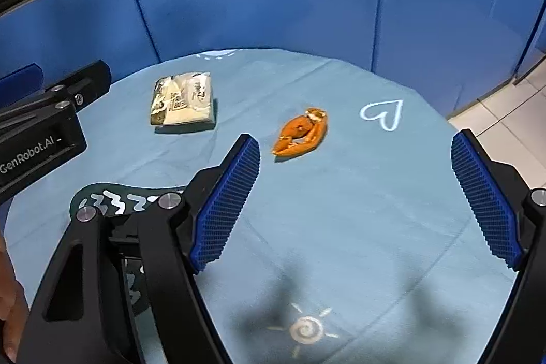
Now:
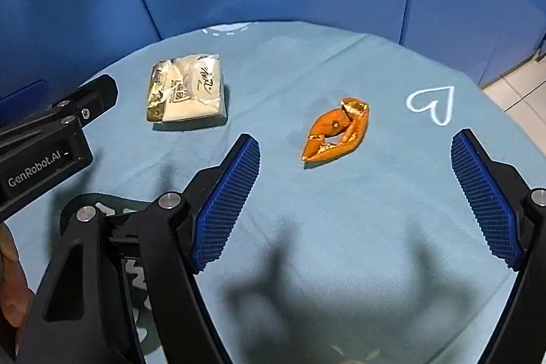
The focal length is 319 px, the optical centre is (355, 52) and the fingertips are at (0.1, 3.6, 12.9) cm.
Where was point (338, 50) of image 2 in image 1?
[307, 72]
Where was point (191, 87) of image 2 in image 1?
[187, 98]
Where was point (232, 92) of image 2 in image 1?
[219, 104]
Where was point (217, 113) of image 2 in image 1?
[207, 118]
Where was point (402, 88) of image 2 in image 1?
[357, 101]
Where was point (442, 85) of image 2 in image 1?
[392, 99]
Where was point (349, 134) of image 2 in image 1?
[311, 136]
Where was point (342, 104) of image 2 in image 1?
[306, 113]
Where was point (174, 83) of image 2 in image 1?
[173, 95]
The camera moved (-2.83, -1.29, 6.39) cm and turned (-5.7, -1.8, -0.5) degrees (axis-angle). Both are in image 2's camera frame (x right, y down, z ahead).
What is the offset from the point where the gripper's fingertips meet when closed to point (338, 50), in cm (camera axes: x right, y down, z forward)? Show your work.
Same point in image 1: (307, 72)
Lens distortion: small
With the camera's turn undone = (307, 72) rotated by (5.7, 1.8, 0.5) degrees = (317, 40)
Shift in x = 317 - 338 = -21 px
Pixels from centre = 317 - 355 = -38 px
Depth = (focal length * move right - pixels from centre * move ahead) / shift = (319 * (-2.83) - (-38) * 6.39) / (-21) = (-902.77 - (-242.82)) / (-21) = -659.95 / (-21) = 31.4 cm
Right of the camera = (x - centre x) * depth / focal length = (338 - 355) * 31.4 / 319 = -1.7 cm
Down from the camera = (y - centre y) * depth / focal length = (50 - 52) * 31.4 / 319 = -0.2 cm
From the fingertips = (right, down, depth) - fingertips = (-1.7, -0.2, 31.4) - (0.1, 3.6, 12.9) = (-1.8, -3.8, 18.5) cm
Would the fingertips close on that exact spot? no
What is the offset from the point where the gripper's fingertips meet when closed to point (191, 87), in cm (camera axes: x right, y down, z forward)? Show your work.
Same point in image 1: (187, 98)
Lens distortion: too large to triangulate
Depth by eye ≈ 23.7 cm
Right of the camera ≈ -13.4 cm
Down from the camera ≈ 2.9 cm
From the fingertips = (right, down, depth) - fingertips = (-13.4, 2.9, 23.7) - (0.1, 3.6, 12.9) = (-13.5, -0.7, 10.8) cm
Would the fingertips close on that exact spot? no
